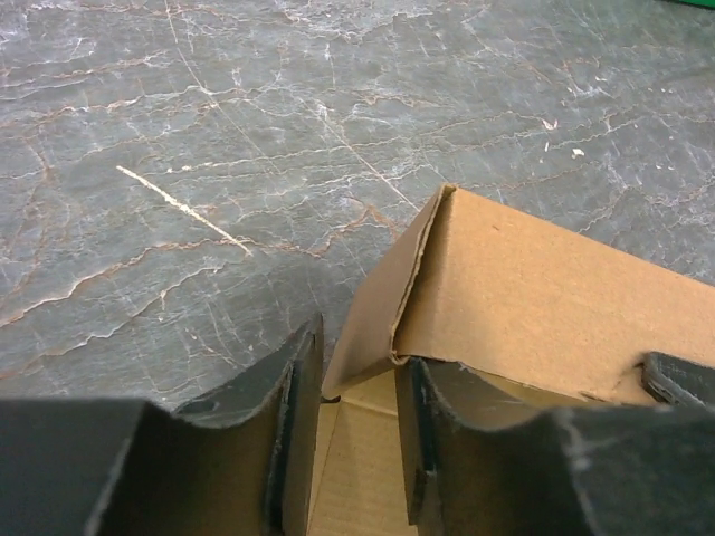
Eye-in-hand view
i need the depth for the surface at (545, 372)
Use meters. 0.101 m
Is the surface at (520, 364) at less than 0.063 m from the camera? No
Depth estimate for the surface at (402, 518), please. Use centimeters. 16.9 cm
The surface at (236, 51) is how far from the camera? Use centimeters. 22.8 cm
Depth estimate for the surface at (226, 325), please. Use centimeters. 17.8 cm
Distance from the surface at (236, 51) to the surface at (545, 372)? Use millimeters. 217 mm
